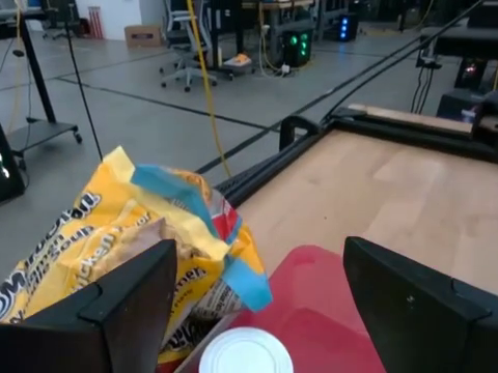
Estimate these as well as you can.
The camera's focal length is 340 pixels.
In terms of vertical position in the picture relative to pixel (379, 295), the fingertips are further up.
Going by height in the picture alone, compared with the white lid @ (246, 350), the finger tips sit higher.
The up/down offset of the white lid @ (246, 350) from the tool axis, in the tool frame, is 3 in down.
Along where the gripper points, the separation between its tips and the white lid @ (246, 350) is 1 in.
